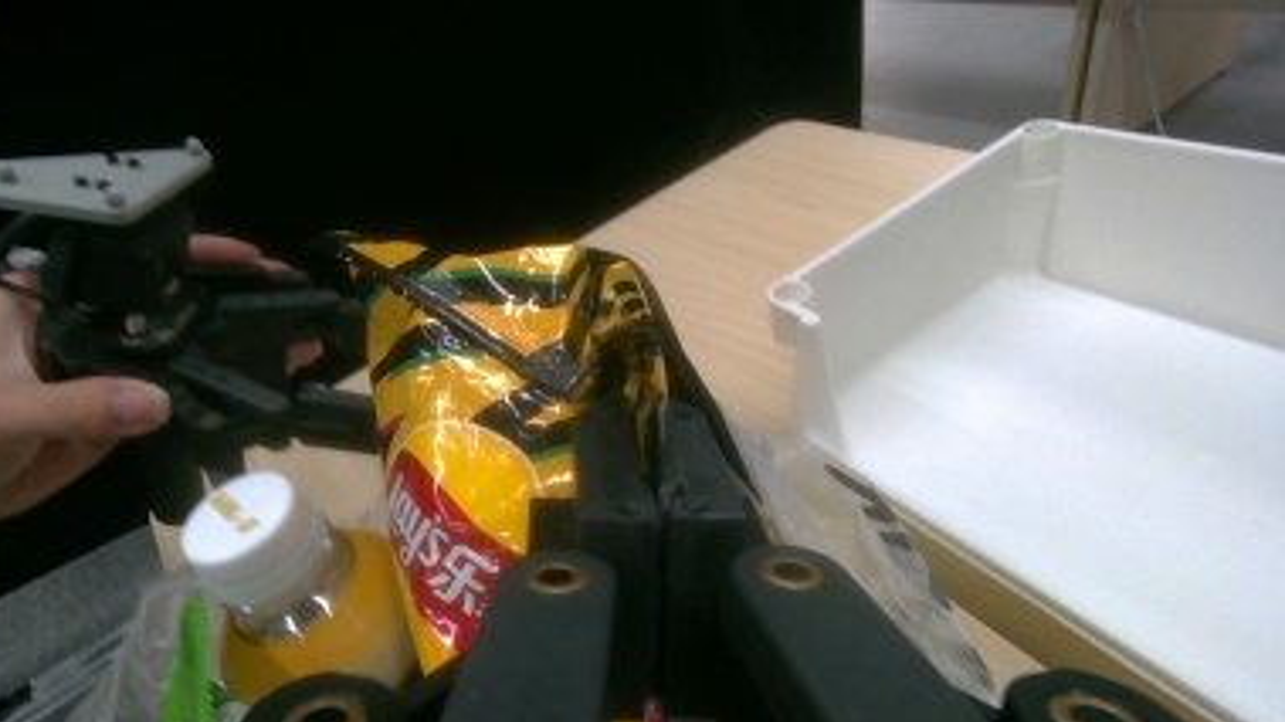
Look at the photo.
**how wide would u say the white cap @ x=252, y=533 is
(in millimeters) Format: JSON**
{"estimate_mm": 31}

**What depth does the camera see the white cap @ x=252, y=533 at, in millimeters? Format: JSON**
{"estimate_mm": 167}

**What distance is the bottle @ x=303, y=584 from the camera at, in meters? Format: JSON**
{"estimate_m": 0.177}

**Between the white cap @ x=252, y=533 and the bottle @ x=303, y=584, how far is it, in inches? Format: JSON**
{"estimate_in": 0.7}

